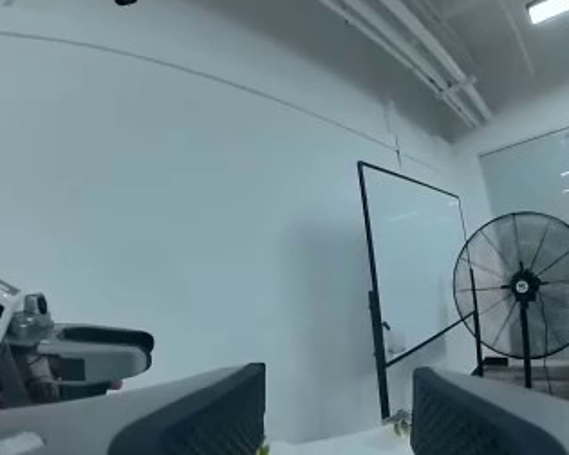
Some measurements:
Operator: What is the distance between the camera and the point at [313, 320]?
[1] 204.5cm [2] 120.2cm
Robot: 2
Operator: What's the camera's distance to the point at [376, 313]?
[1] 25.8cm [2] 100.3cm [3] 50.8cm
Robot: 2
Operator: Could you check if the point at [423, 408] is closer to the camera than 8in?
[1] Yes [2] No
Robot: 1
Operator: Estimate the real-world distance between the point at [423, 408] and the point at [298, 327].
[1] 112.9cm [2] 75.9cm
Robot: 1
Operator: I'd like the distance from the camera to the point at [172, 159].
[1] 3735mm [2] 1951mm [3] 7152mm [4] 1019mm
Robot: 4
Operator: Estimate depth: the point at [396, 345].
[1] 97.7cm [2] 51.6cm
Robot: 1
